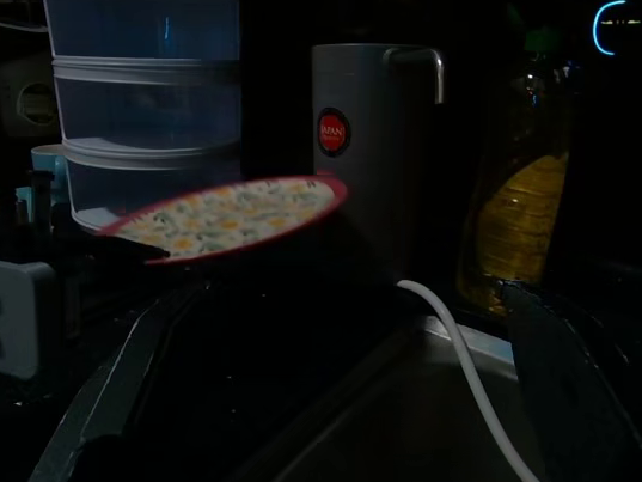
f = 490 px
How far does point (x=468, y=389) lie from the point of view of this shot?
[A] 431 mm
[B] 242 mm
[A]
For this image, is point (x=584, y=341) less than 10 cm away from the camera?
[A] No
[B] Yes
[B]
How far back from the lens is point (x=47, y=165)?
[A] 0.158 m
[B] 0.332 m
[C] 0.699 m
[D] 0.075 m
[C]
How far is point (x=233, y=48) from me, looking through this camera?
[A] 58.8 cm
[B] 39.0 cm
[A]
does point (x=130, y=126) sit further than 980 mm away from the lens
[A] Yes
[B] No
[B]
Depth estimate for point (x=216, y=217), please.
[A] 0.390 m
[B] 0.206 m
[A]
